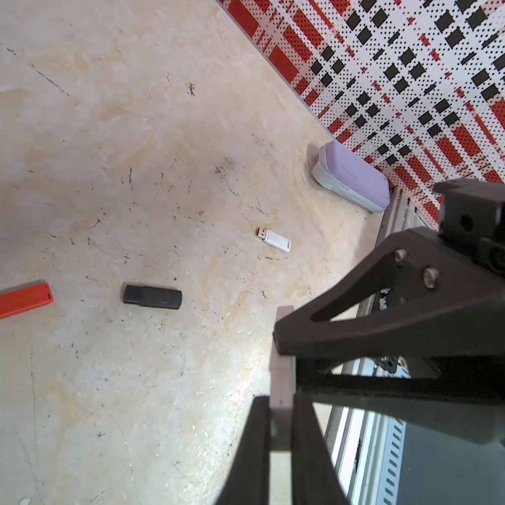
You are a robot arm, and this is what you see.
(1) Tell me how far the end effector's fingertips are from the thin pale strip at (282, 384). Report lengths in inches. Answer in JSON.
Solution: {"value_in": 0.3}
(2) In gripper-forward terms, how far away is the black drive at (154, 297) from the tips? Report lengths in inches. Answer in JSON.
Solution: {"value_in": 6.8}
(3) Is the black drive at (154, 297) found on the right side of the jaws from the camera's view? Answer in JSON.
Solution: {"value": false}
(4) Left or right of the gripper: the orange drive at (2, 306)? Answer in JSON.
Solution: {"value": "left"}
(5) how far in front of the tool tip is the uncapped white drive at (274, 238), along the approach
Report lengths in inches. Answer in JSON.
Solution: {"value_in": 12.0}
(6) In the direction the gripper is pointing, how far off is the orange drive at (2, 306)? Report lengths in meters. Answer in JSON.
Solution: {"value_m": 0.116}
